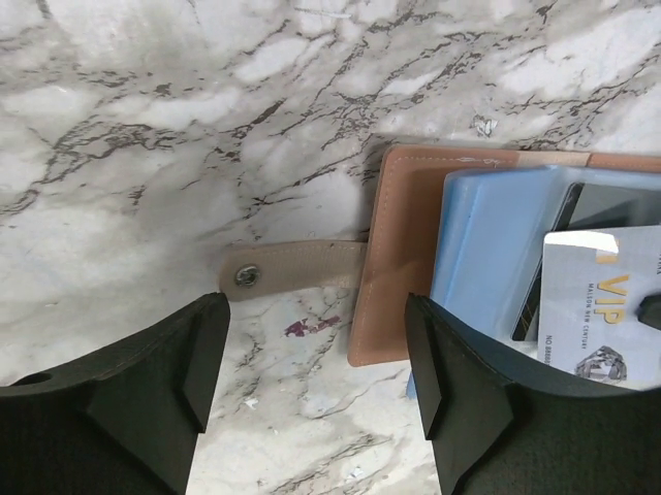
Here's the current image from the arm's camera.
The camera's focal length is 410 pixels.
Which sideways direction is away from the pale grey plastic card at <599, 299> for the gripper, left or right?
left
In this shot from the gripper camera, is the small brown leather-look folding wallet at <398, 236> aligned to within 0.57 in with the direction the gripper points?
no
